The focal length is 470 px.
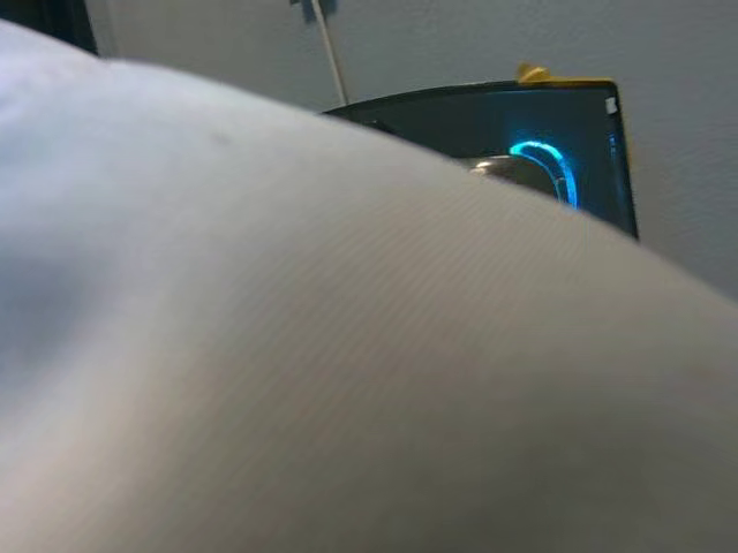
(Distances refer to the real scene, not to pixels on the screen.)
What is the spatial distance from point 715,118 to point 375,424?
447mm

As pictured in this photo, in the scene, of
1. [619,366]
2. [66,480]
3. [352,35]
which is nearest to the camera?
[66,480]

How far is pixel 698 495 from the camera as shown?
0.250 feet

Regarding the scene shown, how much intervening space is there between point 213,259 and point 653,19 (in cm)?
46.4

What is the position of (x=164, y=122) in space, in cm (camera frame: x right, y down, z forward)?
(-3.4, -2.4, 7.7)

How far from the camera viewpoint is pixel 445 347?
0.077 meters

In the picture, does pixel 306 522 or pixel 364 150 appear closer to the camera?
pixel 306 522

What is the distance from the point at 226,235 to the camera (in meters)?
0.078

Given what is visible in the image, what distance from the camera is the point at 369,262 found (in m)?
0.080

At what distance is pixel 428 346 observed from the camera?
7.6 centimetres

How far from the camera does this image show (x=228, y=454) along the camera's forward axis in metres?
0.067

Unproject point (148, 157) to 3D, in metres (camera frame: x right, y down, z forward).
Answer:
(-0.037, -0.019, 0.077)

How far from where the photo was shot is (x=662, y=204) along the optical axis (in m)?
0.403

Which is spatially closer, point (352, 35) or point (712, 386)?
point (712, 386)

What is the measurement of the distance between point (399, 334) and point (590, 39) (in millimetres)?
443

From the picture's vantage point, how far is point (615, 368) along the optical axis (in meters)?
0.081

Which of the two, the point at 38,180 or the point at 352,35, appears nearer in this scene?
the point at 38,180

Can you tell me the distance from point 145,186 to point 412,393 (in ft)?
0.184

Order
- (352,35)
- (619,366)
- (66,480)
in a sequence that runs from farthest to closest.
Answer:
1. (352,35)
2. (619,366)
3. (66,480)

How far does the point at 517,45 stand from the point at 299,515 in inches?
18.48

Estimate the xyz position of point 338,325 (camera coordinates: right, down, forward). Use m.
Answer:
(-0.005, 0.009, 0.075)

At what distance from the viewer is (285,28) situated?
511 millimetres

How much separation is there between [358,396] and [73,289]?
1.93 inches
